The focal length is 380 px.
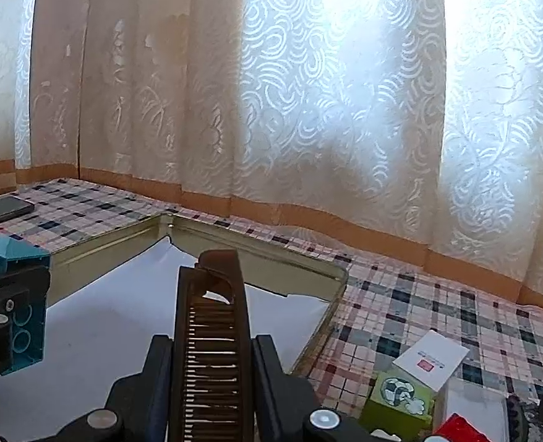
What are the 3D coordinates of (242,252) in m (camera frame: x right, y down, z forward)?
(-0.028, 0.030, 0.363)

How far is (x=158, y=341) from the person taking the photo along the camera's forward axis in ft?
0.357

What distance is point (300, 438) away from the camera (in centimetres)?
7.4

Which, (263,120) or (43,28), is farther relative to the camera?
(43,28)

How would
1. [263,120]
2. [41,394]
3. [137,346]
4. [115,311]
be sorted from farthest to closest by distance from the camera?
1. [263,120]
2. [115,311]
3. [137,346]
4. [41,394]

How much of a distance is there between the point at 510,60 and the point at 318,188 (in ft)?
1.021

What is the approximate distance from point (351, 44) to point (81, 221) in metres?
0.420

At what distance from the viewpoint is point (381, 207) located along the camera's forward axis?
474mm

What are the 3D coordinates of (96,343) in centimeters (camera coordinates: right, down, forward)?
(-12.1, 8.5, 23.5)

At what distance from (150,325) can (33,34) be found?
60.0cm

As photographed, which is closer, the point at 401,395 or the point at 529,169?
the point at 401,395

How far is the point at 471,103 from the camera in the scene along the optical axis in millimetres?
394

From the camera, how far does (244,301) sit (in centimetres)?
12.5

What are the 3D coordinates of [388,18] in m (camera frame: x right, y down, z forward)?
(0.149, -0.241, 0.397)

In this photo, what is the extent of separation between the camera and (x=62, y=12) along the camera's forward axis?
0.522 meters

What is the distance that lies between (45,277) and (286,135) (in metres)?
0.391

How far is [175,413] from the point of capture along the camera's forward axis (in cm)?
9.5

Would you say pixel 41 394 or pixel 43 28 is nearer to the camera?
pixel 41 394

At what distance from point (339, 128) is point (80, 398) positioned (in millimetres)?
430

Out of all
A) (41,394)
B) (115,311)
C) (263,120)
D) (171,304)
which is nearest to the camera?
(41,394)

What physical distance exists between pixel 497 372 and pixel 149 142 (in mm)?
558

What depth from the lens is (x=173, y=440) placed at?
0.090 m

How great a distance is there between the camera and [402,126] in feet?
1.403
